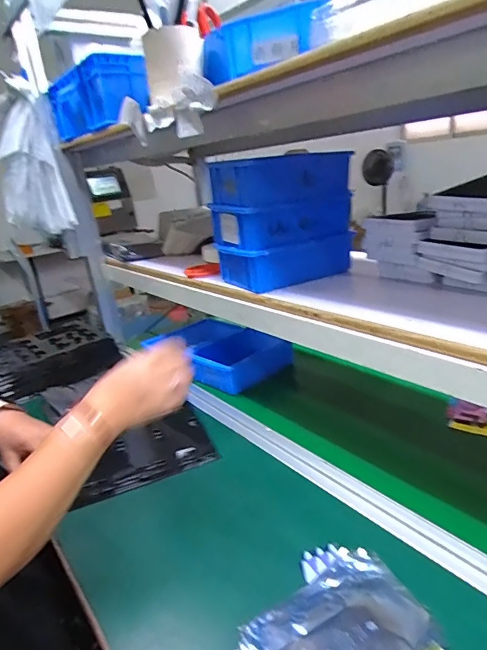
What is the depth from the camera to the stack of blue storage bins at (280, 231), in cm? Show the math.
Opposite edges: (211, 214), (350, 214)
Real size across the line of sight: about 21.8 cm
Apparent size = 350 - 211 = 139 px
Focal length: about 440 px
Depth = focal length * real size / apparent size = 440 * 21.8 / 139 = 69.0 cm
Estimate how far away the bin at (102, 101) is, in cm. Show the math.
Opposite edges: (51, 108), (146, 74)
Real size across the line of sight: about 19.4 cm
Apparent size = sqrt((146 - 51)^2 + (108 - 74)^2) = 101 px
Depth = focal length * real size / apparent size = 440 * 19.4 / 101 = 84.5 cm
